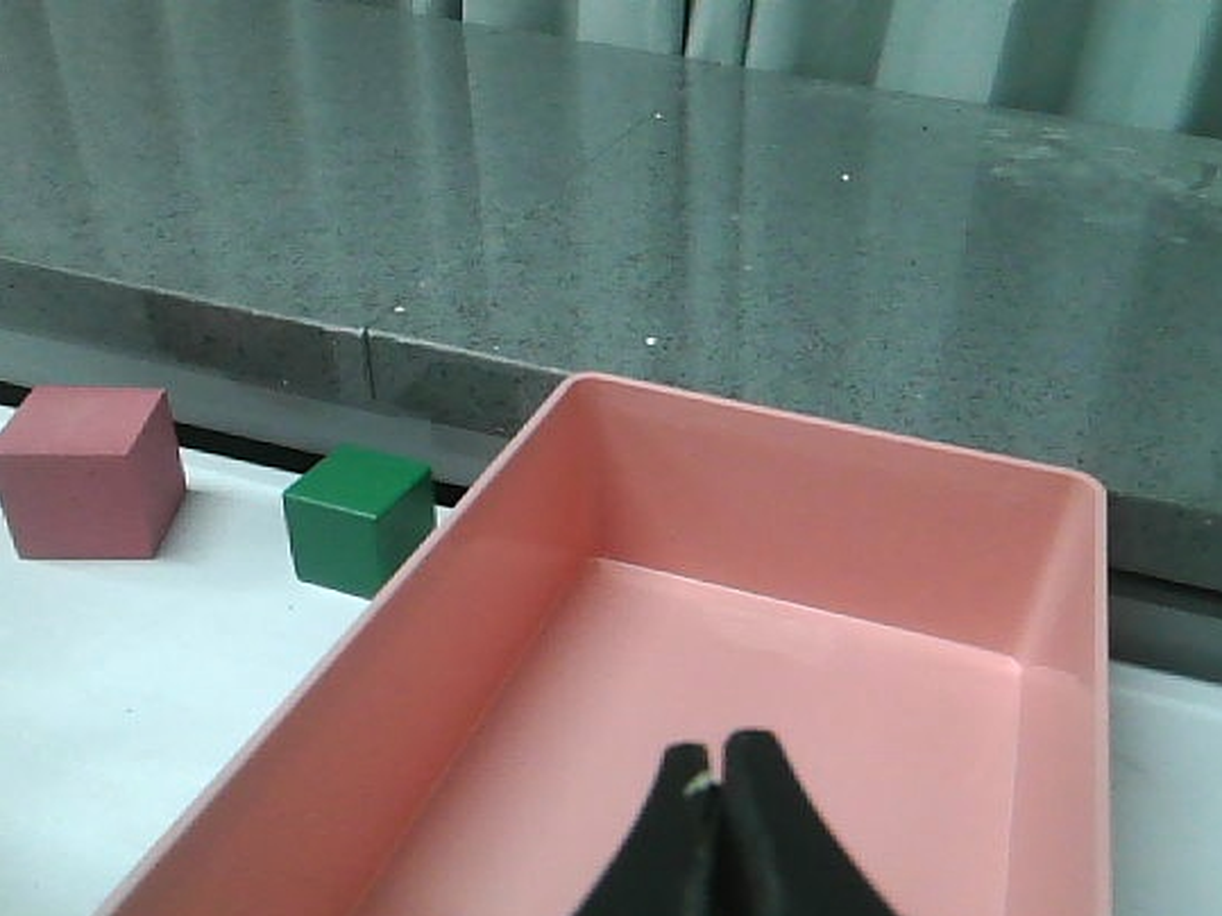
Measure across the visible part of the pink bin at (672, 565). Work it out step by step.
Physical size: about 25.3 cm
Opposite edges: (256, 734), (1104, 724)
Apparent size = sqrt((1104 - 256)^2 + (734 - 724)^2) = 848 px
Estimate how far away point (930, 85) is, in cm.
101.1
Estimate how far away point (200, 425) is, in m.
0.598
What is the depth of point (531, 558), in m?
0.470
